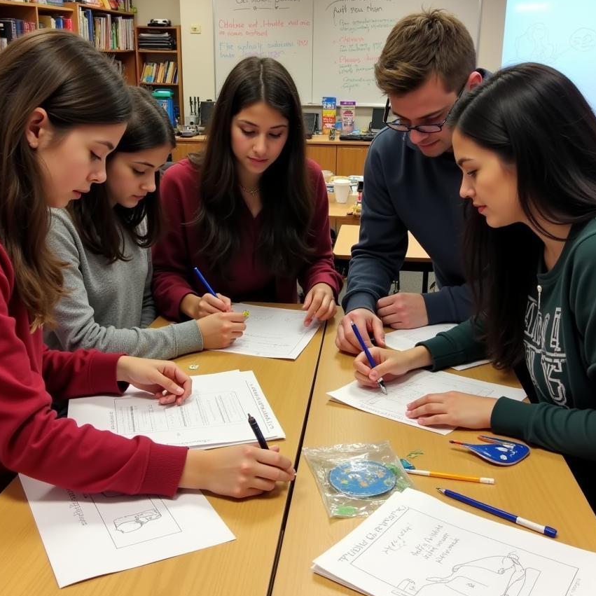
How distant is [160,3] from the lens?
6055 millimetres

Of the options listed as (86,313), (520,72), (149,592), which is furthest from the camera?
(86,313)

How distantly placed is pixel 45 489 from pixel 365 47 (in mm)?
5468

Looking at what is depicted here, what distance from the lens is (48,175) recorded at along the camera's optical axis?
977 mm

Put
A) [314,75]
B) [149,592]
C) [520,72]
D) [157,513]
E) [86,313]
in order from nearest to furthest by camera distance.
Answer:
1. [149,592]
2. [157,513]
3. [520,72]
4. [86,313]
5. [314,75]

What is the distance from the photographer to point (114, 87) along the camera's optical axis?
1029 millimetres

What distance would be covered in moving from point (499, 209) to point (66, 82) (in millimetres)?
774

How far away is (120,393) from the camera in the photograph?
4.03 feet

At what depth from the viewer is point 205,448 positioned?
1.03m

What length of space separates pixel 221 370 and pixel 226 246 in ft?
1.70

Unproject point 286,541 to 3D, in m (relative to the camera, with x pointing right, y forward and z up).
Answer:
(-0.02, 0.84, -0.33)

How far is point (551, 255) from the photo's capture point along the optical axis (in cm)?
119

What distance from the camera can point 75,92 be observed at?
0.96m

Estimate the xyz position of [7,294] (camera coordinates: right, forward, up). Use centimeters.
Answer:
(-44, 93, 1)

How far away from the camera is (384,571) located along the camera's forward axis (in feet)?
2.56

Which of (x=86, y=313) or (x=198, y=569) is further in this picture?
(x=86, y=313)

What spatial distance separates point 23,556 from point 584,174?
1039mm

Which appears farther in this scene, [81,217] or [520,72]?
[81,217]

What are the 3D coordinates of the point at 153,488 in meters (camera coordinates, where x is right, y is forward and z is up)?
(-0.21, 0.91, -0.28)

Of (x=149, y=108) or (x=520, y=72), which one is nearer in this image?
(x=520, y=72)

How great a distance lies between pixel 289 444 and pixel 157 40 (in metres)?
5.80

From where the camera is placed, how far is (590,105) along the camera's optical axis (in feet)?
3.50

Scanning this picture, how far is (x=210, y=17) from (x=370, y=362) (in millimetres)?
5332
